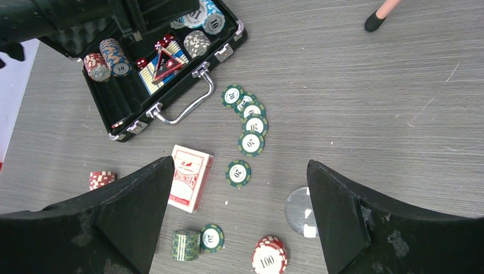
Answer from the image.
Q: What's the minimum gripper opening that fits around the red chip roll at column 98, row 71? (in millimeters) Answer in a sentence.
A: My estimate is 38 mm.
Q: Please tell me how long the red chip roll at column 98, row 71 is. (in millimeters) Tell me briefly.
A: Best guess, 56 mm.
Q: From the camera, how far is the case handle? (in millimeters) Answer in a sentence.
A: That's 396 mm.
